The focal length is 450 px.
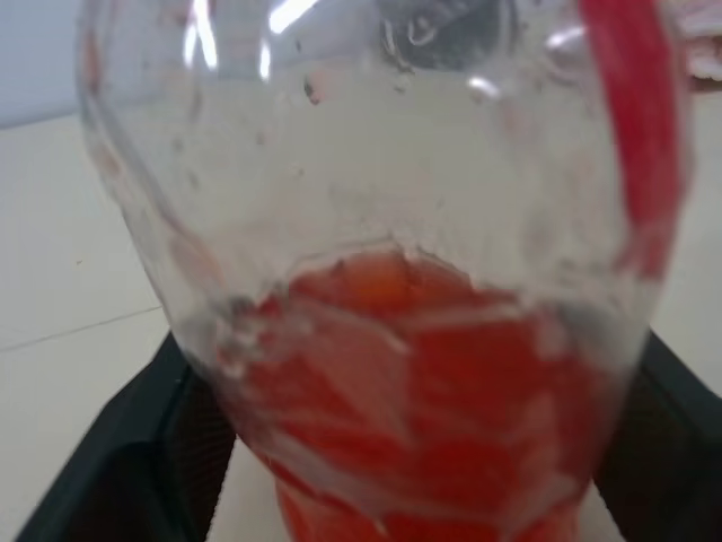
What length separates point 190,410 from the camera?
66 mm

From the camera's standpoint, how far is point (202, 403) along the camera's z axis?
7.0 centimetres

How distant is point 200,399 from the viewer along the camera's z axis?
6.9cm

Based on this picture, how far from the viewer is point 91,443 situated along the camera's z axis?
0.197 ft

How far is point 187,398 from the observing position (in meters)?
0.07

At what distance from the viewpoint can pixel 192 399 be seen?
67 mm

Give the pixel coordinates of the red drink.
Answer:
(417, 385)

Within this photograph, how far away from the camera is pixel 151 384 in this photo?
6.6cm
